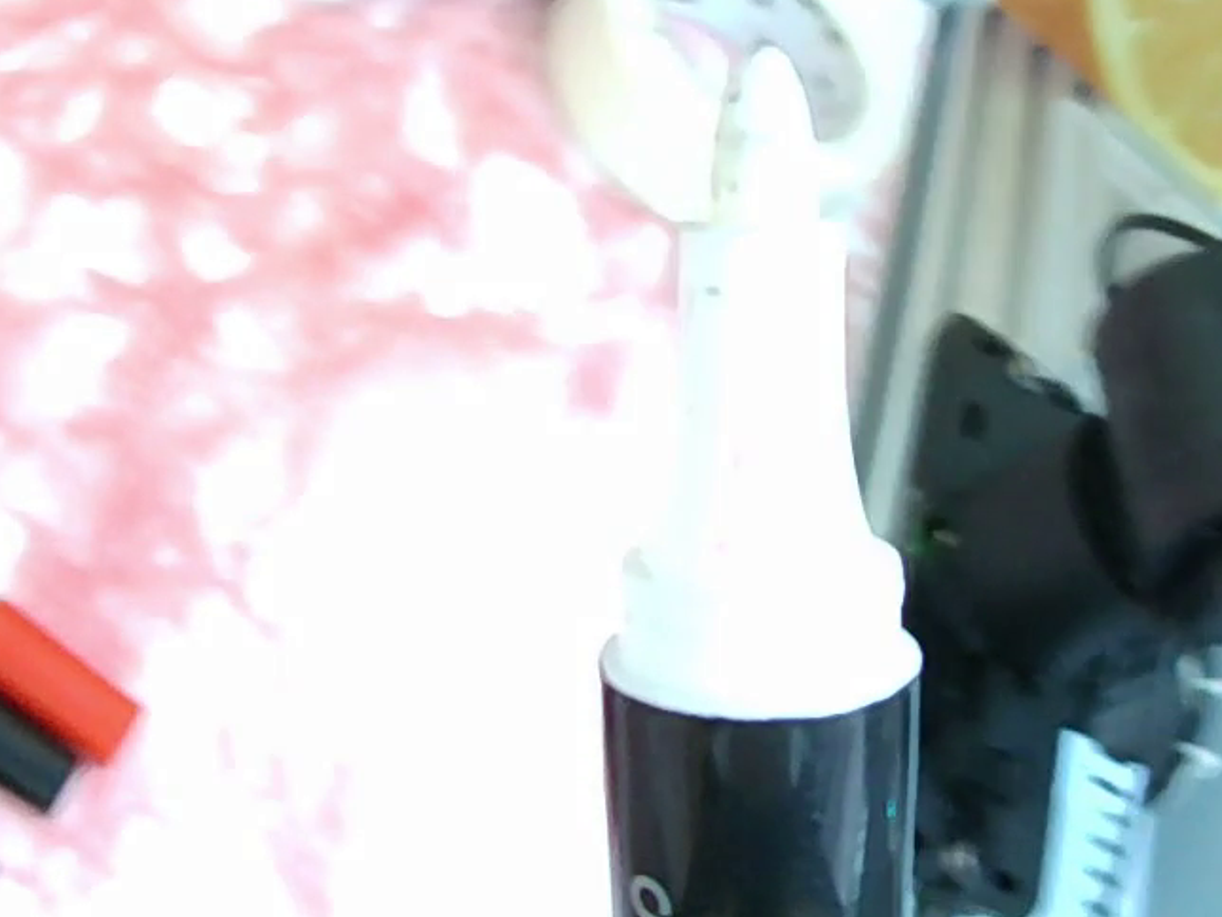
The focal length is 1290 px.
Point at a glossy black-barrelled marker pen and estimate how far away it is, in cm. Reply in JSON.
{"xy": [759, 663], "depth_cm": 5.3}
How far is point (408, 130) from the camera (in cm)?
34.1
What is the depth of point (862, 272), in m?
0.432
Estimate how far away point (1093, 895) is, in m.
0.348
